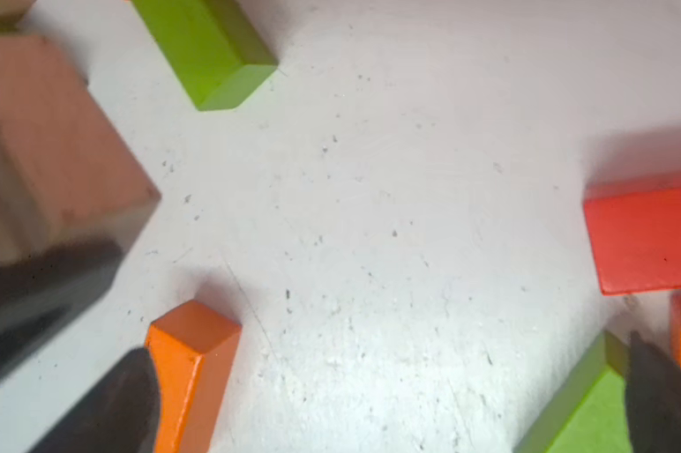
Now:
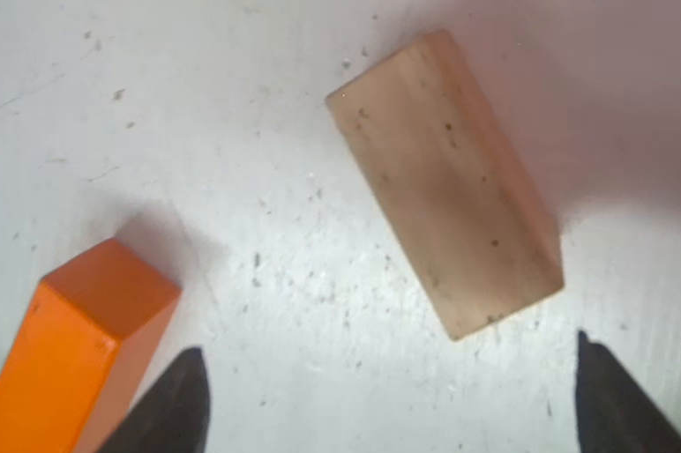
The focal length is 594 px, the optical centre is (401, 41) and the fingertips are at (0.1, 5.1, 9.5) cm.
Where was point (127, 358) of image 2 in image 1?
[209, 370]
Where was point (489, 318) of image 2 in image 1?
[443, 302]
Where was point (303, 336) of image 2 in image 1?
[324, 342]
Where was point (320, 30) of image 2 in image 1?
[305, 130]
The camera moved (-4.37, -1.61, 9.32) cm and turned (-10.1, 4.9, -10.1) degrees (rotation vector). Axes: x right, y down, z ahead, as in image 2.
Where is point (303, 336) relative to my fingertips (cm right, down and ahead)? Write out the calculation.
Match in image 1: (324, 342)
Lens distortion: small
Corrected for the turn = (324, 342) rotated by (10.1, -4.9, 10.1) degrees = (238, 203)
Parallax in y = 203 - 336 = -133 px
Pixels from centre = 203 - 41 = 162 px
Depth = (focal length * move down - pixels from centre * move ahead) / parallax = (594 * (-1.61) - 162 * 9.32) / (-133) = (-956.34 - 1509.84) / (-133) = -2466.18 / (-133) = 18.5 cm
Right of the camera: about -3.1 cm
Down from the camera: about 8.6 cm
From the fingertips = (right, down, depth) - fingertips = (-3.1, 8.6, 18.5) - (0.1, 5.1, 9.5) = (-3.2, 3.5, 9.0) cm
Is that point where the fingertips would close? no
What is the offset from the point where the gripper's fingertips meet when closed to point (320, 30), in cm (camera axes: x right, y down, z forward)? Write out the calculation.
Match in image 1: (305, 130)
Lens distortion: small
Corrected for the turn = (305, 130) rotated by (10.1, -4.9, 10.1) degrees = (248, 3)
Parallax in x = 248 - 320 = -72 px
Pixels from centre = 248 - 401 = -153 px
Depth = (focal length * move right - pixels from centre * move ahead) / parallax = (594 * (-4.37) - (-153) * 9.32) / (-72) = (-2595.78 - (-1425.96)) / (-72) = -1169.82 / (-72) = 16.2 cm
Right of the camera = (x - centre x) * depth / focal length = (320 - 401) * 16.2 / 594 = -2.2 cm
Down from the camera = (y - centre y) * depth / focal length = (30 - 41) * 16.2 / 594 = -0.3 cm
From the fingertips = (right, down, depth) - fingertips = (-2.2, -0.3, 16.2) - (0.1, 5.1, 9.5) = (-2.3, -5.4, 6.7) cm
Is that point where the fingertips would close? no
